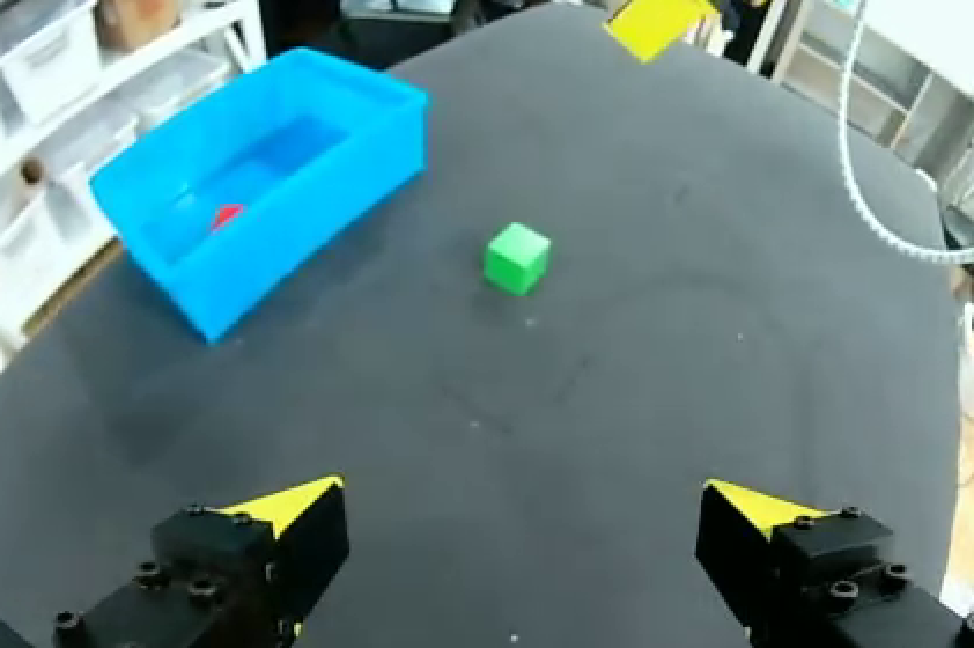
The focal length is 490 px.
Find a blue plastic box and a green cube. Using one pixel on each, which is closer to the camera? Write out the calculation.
Blue plastic box: pixel (253, 179), depth ≈ 35.8 cm
Green cube: pixel (514, 262), depth ≈ 30.1 cm
Comparison: 30.1 < 35.8
Closer: green cube
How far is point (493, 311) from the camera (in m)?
0.311
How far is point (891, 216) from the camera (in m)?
0.467
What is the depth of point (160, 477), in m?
0.211
